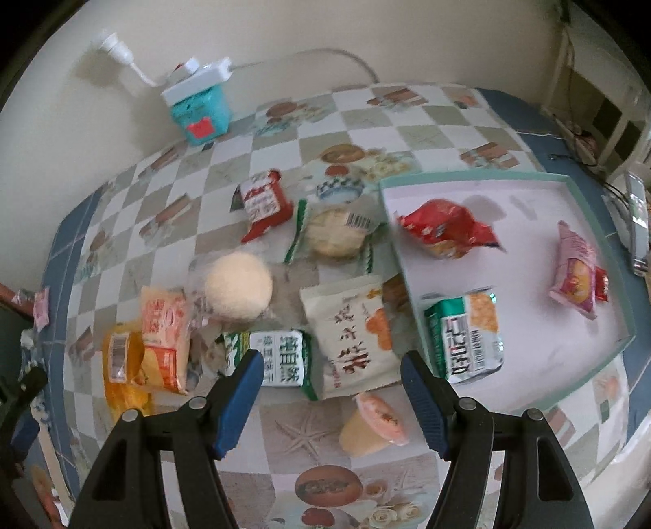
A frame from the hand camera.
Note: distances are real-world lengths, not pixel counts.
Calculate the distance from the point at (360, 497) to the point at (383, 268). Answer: 195 millimeters.
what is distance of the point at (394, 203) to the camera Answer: 231 millimeters.
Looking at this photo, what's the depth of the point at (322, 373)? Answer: 176 millimeters.
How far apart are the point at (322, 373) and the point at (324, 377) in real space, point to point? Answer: 5 millimeters.
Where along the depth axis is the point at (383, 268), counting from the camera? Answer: 213 millimeters.
